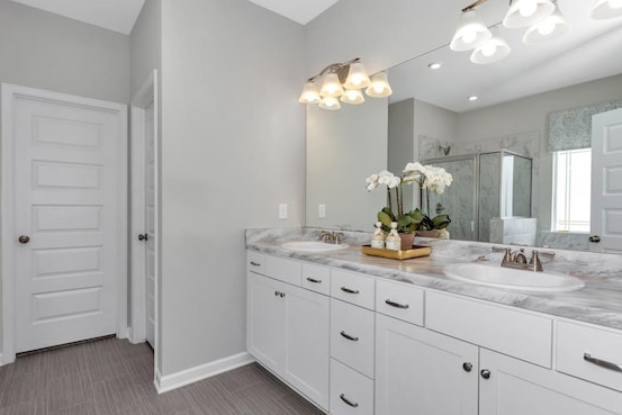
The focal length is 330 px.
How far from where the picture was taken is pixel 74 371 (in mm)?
2311

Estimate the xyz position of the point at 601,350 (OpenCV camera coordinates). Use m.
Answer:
(0.76, 0.37, 0.86)

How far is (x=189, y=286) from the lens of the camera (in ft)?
7.15

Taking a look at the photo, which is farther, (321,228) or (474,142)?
(321,228)

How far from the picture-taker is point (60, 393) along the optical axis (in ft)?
6.70

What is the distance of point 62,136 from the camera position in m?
2.71

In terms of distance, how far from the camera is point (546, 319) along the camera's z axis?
0.95m

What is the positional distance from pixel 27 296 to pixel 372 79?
3070 millimetres

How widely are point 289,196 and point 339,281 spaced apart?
118 centimetres

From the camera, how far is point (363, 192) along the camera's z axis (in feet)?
7.62

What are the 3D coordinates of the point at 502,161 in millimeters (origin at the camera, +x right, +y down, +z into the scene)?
(959, -228, 1674)

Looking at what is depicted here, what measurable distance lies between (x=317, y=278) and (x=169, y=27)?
1806mm

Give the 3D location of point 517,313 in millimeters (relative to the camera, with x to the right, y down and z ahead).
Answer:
(633, 325, 1008)

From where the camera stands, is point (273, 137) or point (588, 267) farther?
point (273, 137)

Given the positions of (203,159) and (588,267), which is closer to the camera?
(588,267)

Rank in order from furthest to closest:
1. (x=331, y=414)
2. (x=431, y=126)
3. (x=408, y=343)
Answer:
1. (x=431, y=126)
2. (x=331, y=414)
3. (x=408, y=343)

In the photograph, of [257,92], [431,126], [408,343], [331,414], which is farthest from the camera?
[257,92]

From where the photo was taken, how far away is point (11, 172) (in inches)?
96.4

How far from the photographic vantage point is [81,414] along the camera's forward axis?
1838mm

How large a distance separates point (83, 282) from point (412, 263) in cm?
273

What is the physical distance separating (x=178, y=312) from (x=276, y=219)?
952 millimetres

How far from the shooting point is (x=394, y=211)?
212 centimetres

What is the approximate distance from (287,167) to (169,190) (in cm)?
93
